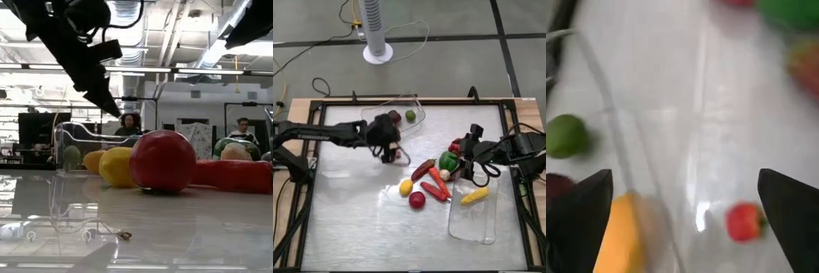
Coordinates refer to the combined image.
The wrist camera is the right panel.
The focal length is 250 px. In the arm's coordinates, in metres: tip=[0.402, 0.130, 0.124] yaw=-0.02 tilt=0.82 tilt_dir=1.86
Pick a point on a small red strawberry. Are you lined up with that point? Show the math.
Small red strawberry: pixel (744, 222)
Going straight down, the gripper lands at: (718, 215)
Gap right in the picture ≈ 0.021 m
Gap up in the picture ≈ -0.010 m
Picture right, in the arm's axes = (cos(yaw), sin(yaw)) = (cos(-0.02), sin(-0.02)) = (1.000, -0.020)
Picture up, in the arm's axes = (-sin(yaw), cos(yaw)) = (0.020, 1.000)
Move = gap right × picture right + gap up × picture up = 0.021 × (1.000, -0.020) + (-0.010) × (0.020, 1.000) = (0.021, -0.010) m
Goal = tip + move = (0.402, 0.130) + (0.021, -0.010) = (0.423, 0.120) m
Distance to move = √(0.021² + (-0.010)²) = 0.023 m
Lined up (within 0.02 m)? 0.023 ≥ 0.02, so no
